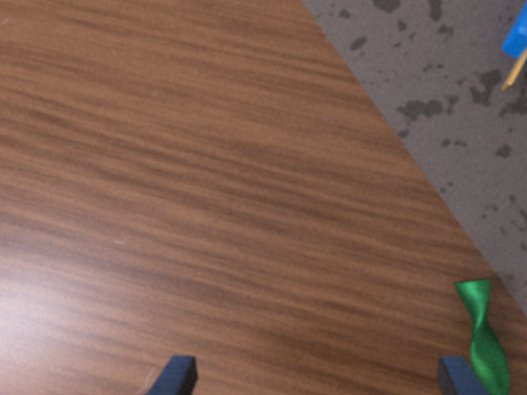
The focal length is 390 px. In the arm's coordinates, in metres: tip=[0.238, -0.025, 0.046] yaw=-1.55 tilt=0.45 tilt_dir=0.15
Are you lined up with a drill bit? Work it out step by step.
Drill bit: pixel (485, 344)
Where the gripper would land: (319, 352)
Offset right in the picture ~ 0.061 m
Offset up in the picture ~ 0.007 m
Picture right, in the arm's axes = (cos(yaw), sin(yaw)) = (cos(-1.55), sin(-1.55)) = (0.021, -1.000)
Picture up, in the arm's axes = (-sin(yaw), cos(yaw)) = (1.000, 0.021)
Move = offset right * picture right + offset up * picture up = 0.061 * (0.021, -1.000) + 0.007 * (1.000, 0.021) = (0.008, -0.061) m
Goal = tip + move = (0.238, -0.025) + (0.008, -0.061) = (0.246, -0.086) m
Length of the move = sqrt(0.008**2 + (-0.061)**2) = 0.062 m
Lined up (within 0.02 m)? 0.062 >= 0.02, so no
